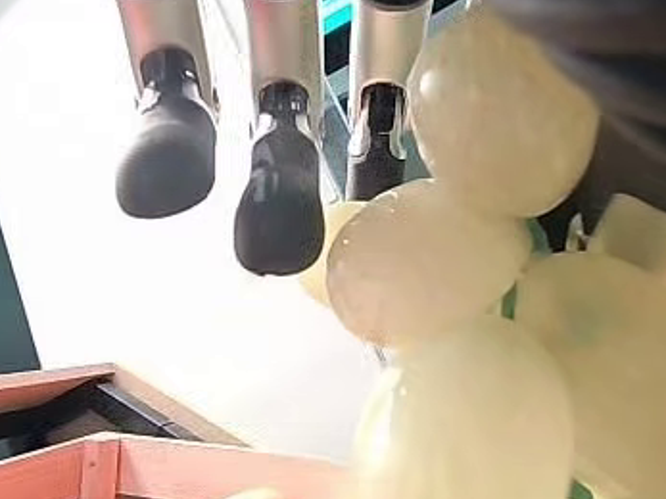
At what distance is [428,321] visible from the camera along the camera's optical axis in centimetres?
7.6

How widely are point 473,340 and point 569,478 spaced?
23mm

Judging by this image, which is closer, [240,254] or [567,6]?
[567,6]

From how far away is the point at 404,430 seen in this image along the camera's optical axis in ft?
0.236

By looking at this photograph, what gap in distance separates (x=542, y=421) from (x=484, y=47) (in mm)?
45

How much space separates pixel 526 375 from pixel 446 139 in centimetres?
3.1

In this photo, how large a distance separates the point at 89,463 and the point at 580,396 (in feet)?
2.360

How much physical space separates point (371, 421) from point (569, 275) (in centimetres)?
3.1

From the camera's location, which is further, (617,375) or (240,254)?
(240,254)

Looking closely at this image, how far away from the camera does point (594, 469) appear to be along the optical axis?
0.078 m

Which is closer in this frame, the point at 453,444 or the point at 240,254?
the point at 453,444

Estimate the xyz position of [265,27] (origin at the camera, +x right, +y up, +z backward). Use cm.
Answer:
(-1.5, 4.8, -12.9)

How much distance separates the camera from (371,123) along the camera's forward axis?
15.0 cm

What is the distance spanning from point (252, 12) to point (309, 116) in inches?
0.98

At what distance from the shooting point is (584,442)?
7.7 centimetres

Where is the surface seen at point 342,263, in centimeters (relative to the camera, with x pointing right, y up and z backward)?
(0.1, -0.2, -8.5)

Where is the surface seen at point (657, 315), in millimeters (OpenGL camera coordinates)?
(39, -8, -72)

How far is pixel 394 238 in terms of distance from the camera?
0.080m

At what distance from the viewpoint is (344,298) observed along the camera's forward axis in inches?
3.34

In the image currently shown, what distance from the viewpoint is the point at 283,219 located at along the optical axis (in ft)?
0.344

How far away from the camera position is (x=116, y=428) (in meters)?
0.824
